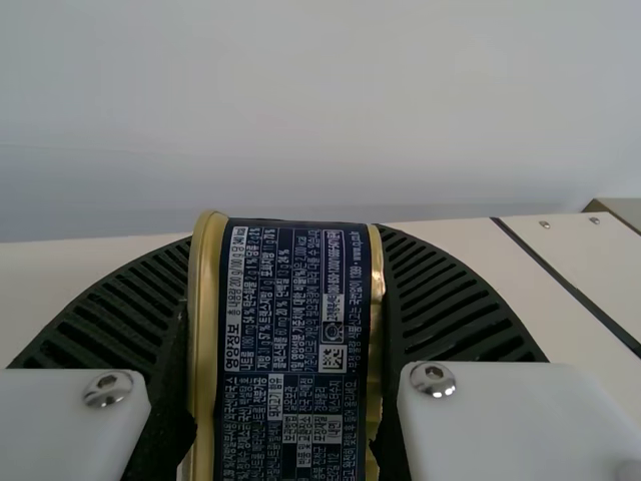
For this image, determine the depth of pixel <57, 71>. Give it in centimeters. around 30.8 cm
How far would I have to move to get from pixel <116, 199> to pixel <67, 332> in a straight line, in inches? around 13.5 in
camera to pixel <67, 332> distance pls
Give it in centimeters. around 8.5 cm
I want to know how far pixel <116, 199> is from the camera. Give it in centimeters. around 39.0 cm
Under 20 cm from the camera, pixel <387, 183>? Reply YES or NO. NO
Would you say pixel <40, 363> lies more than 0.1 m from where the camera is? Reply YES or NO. NO
